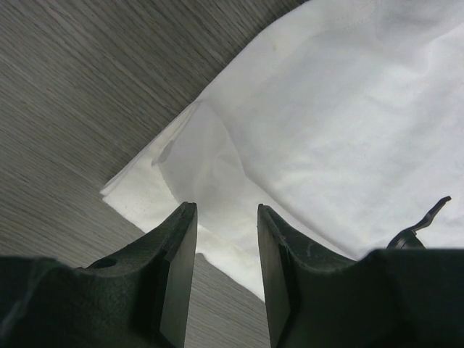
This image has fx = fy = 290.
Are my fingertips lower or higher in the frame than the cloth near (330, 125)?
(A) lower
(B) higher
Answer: A
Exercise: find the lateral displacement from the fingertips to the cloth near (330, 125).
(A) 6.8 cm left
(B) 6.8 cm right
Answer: B
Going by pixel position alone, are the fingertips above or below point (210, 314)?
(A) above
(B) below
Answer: A
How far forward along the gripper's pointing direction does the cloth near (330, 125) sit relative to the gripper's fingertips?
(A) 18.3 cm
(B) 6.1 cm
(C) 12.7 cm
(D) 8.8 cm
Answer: B
